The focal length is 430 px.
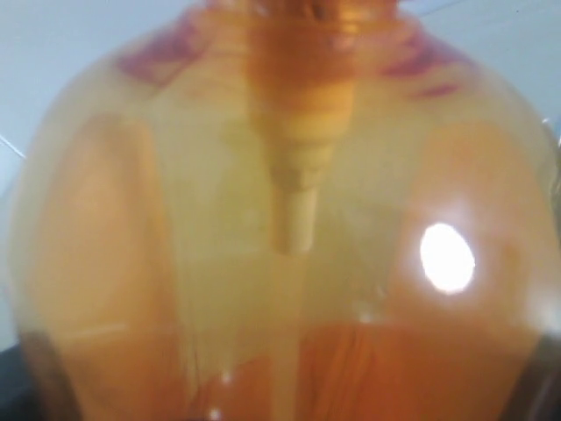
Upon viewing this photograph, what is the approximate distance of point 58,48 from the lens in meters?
0.49

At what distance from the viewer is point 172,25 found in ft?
1.55

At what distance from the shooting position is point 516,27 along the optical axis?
0.38m

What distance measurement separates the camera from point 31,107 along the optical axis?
0.56 m

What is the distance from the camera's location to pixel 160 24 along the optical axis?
1.536 feet

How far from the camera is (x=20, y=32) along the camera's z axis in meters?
0.48

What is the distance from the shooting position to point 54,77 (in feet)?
1.73

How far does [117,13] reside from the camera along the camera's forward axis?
45.9cm

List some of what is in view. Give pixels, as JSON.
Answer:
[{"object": "blurred orange bottle", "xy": [289, 220]}]
